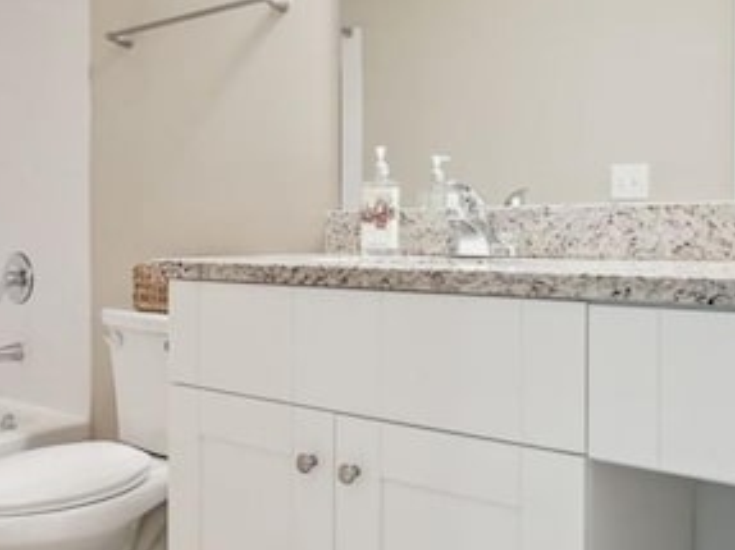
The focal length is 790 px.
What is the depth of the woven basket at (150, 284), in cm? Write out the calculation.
Opposite edges: (150, 262), (150, 313)
Real size ≈ 13.7 cm
Size in pixels = 313 - 262 = 51 px
Depth = focal length · real size / size in pixels = 790 · 13.7 / 51 = 212.2 cm
